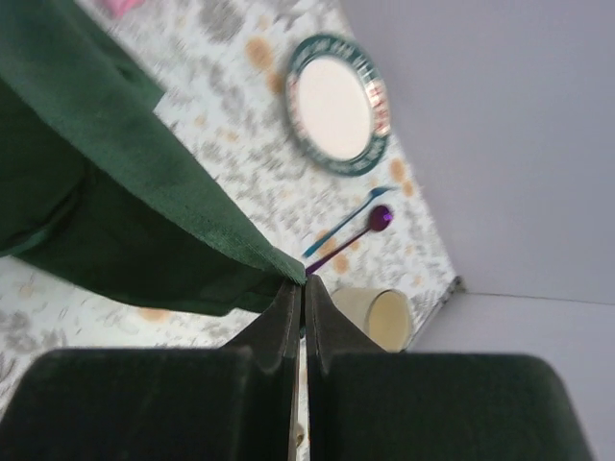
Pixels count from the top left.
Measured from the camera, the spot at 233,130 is 44.9 cm away.
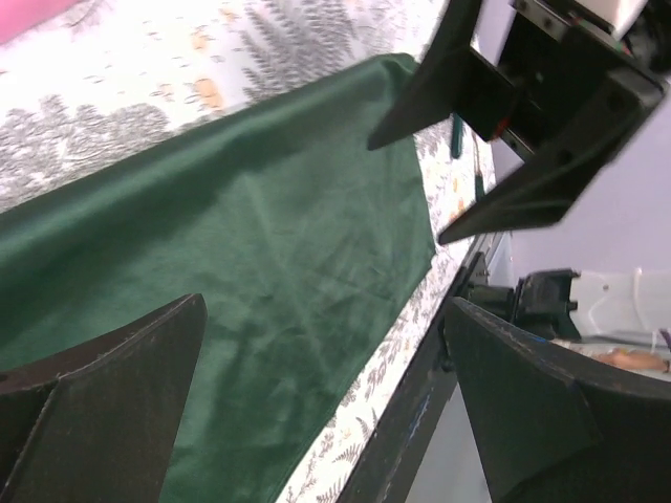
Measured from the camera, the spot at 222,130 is 23.3 cm away.
